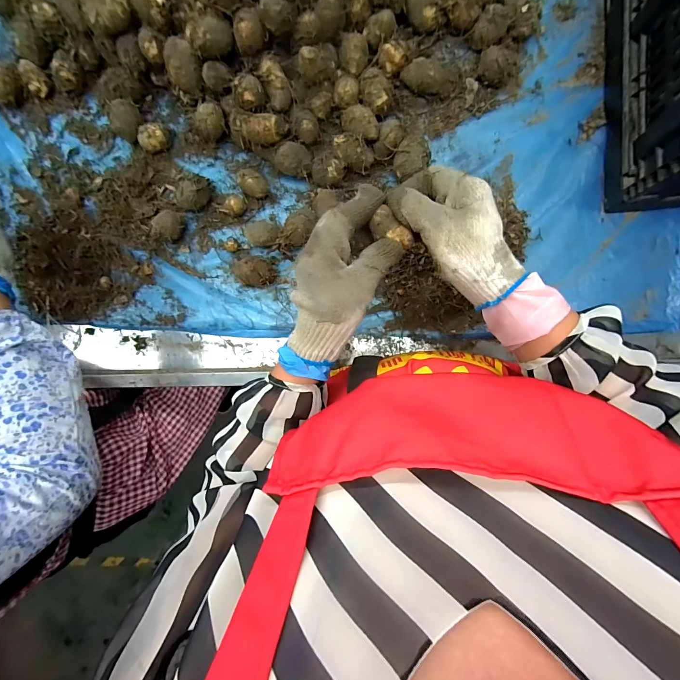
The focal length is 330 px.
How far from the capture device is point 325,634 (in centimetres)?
14.6

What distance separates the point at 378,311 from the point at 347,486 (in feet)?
1.007

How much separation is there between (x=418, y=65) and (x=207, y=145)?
30.4cm

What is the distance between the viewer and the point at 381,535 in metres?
0.174

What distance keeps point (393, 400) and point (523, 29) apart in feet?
1.691

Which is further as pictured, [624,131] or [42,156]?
[42,156]

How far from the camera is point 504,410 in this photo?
22.8 centimetres

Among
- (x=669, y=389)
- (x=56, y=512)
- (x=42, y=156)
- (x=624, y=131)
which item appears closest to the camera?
(x=669, y=389)

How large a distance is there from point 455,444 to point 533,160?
1.462 feet

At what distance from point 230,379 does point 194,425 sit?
165mm

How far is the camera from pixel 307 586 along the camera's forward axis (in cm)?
16.4

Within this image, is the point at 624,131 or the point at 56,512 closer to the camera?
the point at 56,512

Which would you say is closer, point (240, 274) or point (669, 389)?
point (669, 389)

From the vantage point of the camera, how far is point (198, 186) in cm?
45.0

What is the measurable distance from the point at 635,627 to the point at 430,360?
24.6cm

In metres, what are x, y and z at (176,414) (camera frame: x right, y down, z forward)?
(-0.268, 0.123, 0.544)

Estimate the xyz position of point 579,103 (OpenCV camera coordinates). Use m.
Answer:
(0.324, -0.319, 0.444)

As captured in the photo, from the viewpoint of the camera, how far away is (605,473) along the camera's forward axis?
17.6cm

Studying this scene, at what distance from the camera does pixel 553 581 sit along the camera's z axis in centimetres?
14.2

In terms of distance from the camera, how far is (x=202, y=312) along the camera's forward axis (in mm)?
488

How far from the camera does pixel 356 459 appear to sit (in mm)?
205

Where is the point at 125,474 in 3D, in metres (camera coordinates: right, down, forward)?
(-0.312, 0.197, 0.483)

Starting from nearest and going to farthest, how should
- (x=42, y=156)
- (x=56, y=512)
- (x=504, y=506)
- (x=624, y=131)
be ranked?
(x=504, y=506) → (x=56, y=512) → (x=624, y=131) → (x=42, y=156)
